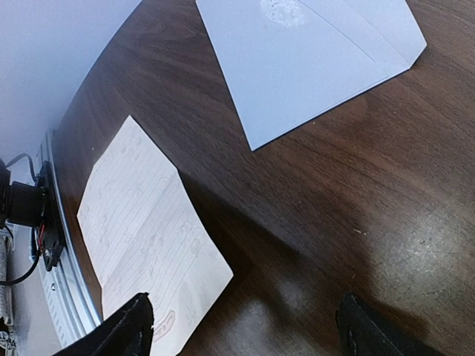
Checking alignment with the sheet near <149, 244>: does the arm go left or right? left
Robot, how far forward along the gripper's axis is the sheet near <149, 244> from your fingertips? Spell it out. three inches
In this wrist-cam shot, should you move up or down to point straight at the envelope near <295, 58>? up
